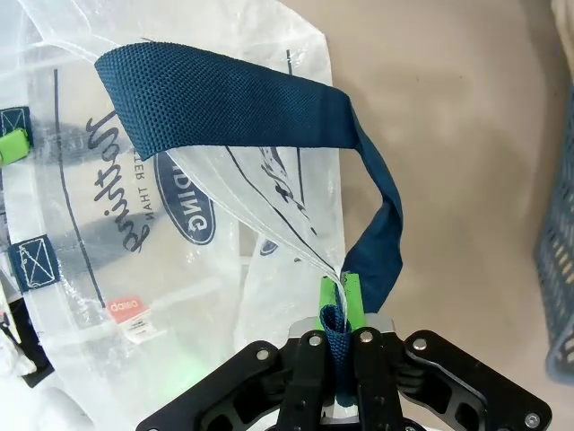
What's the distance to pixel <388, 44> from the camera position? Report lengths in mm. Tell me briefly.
The estimated depth of pixel <388, 44> from the camera is 250 millimetres.
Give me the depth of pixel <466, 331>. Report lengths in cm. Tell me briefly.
In camera coordinates, pixel <466, 331> has a depth of 27.2 centimetres.
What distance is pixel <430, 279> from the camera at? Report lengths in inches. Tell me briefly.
Pixel <430, 279> sits 11.0 inches from the camera.
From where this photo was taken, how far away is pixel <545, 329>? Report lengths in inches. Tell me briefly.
Pixel <545, 329> is at a depth of 9.0 inches.
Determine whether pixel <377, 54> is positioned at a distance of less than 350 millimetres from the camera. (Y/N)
Y
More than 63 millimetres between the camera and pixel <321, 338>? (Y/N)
Y
